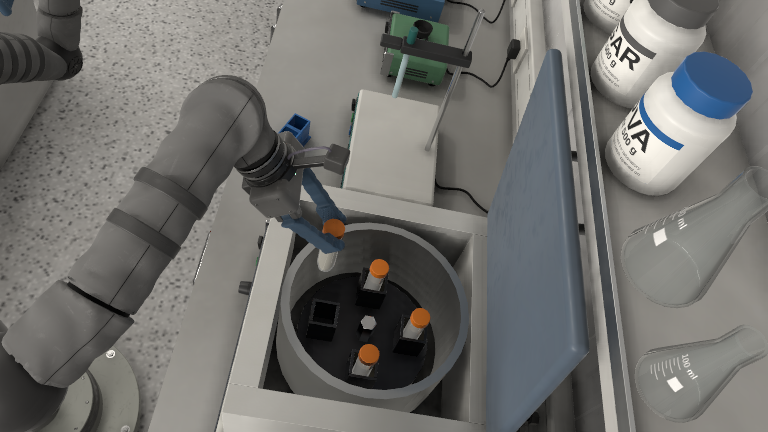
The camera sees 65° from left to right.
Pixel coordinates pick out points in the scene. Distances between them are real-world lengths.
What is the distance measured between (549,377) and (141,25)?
2.71 m

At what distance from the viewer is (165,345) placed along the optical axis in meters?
1.99

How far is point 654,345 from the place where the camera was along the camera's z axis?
1.722 ft

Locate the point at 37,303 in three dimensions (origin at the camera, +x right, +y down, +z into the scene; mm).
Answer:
(-323, 82, 562)

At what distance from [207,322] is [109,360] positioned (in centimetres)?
95.3

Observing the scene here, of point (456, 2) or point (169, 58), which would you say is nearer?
point (456, 2)

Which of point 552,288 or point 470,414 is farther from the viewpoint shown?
point 470,414

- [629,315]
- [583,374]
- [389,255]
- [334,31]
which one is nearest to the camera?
[629,315]

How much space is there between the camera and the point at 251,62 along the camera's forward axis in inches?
108.52

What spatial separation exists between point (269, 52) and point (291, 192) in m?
0.94

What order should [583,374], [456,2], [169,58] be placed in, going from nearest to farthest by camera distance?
[583,374], [456,2], [169,58]

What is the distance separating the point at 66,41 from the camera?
4.079ft

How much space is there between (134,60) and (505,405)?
2.44 m

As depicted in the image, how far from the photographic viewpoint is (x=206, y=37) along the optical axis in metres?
2.79

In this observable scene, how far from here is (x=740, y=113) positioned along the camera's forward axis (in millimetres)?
716

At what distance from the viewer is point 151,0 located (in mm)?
2850

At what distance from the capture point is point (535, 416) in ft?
3.26

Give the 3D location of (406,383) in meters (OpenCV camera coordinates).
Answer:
(0.038, 0.280, 1.009)

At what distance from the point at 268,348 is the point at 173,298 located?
4.266 feet

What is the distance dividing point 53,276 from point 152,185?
1716 mm

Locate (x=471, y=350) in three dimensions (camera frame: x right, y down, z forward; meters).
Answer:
(0.133, 0.205, 0.916)

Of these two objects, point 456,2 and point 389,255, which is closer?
point 389,255

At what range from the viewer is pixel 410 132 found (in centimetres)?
138.7
